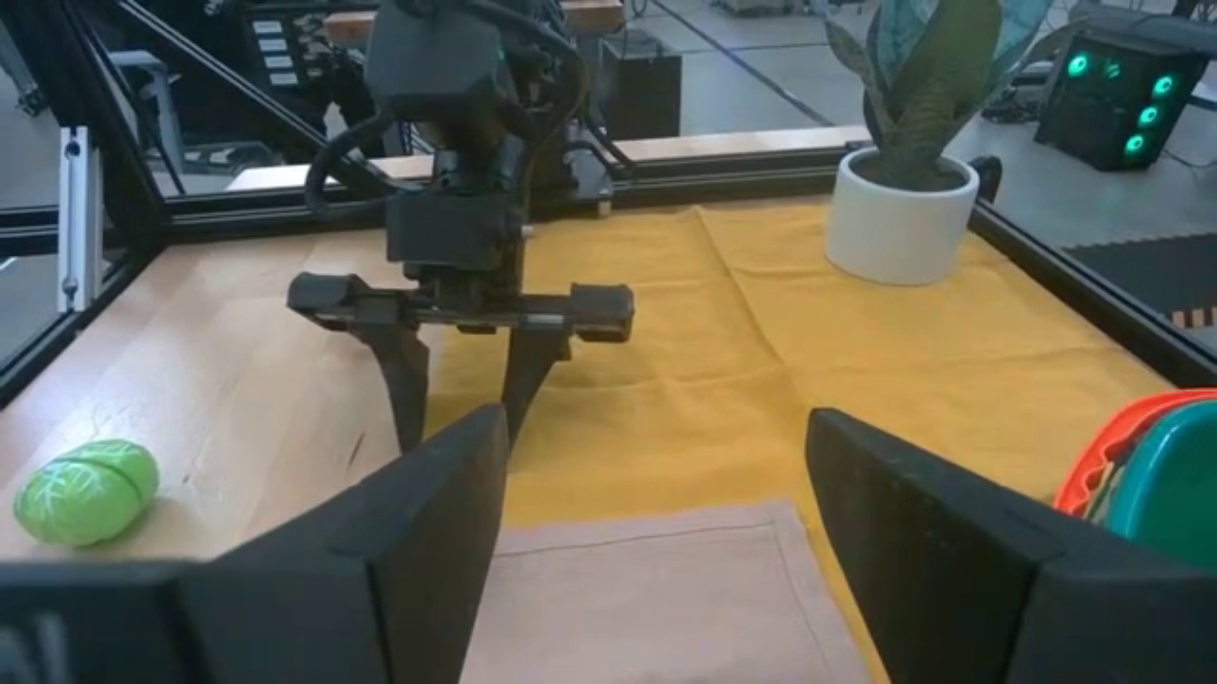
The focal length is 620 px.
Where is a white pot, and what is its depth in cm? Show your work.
Position in the image: (898, 228)
Opposite edges: (831, 206), (964, 228)
Span in pixels = √((964 - 831)² + (228 - 206)²) = 135 px
True span ≈ 9.4 cm
Distance = focal length · true span / span in pixels = 620 · 9.4 / 135 = 43.2 cm
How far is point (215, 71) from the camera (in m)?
0.48
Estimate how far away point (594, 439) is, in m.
0.34
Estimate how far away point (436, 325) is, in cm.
43.7
